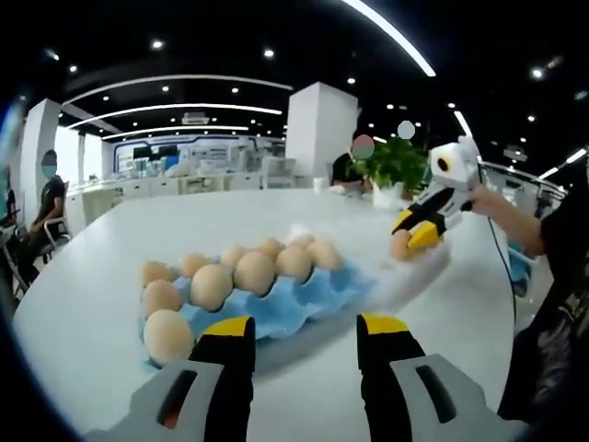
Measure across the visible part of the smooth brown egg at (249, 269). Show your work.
Physical size ≈ 3.8 cm
Edges: (237, 264), (272, 281)
Apparent size = √((272 - 237)² + (281 - 264)²) = 39 px
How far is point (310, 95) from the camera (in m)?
3.18
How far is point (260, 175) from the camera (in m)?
2.85
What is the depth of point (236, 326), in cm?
8.7
